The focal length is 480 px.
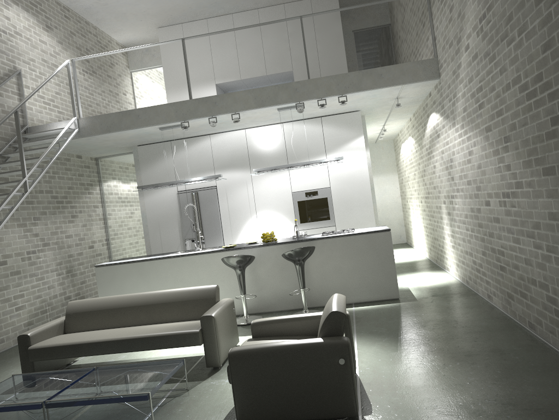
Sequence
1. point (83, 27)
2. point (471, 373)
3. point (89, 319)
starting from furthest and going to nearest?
point (83, 27) → point (89, 319) → point (471, 373)

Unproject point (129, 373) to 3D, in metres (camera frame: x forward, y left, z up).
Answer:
(4.04, 1.25, -1.36)

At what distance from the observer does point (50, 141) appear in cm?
744

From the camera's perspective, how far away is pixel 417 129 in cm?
954

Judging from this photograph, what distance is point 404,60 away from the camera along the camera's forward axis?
1003cm

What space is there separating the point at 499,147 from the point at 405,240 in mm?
9529

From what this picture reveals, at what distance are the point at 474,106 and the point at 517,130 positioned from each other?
130 cm

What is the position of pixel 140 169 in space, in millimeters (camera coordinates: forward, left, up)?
(9153, 2637, 759)

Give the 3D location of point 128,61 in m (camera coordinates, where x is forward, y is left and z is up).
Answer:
(12.19, 3.82, 3.73)

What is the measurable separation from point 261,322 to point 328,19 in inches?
335

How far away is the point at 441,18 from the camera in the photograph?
640 centimetres

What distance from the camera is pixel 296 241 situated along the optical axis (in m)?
6.86

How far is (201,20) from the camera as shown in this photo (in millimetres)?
11111

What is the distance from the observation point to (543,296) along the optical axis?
4128mm

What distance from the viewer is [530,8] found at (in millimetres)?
3624

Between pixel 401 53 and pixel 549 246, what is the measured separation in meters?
7.37

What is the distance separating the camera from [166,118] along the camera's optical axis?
24.6 ft

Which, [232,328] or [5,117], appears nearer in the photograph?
[232,328]

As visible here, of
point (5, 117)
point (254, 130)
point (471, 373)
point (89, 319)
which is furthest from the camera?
point (254, 130)

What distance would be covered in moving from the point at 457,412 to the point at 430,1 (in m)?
5.80

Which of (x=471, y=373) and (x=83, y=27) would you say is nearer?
(x=471, y=373)

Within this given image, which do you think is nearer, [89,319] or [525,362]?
[525,362]

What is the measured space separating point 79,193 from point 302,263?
5.08m
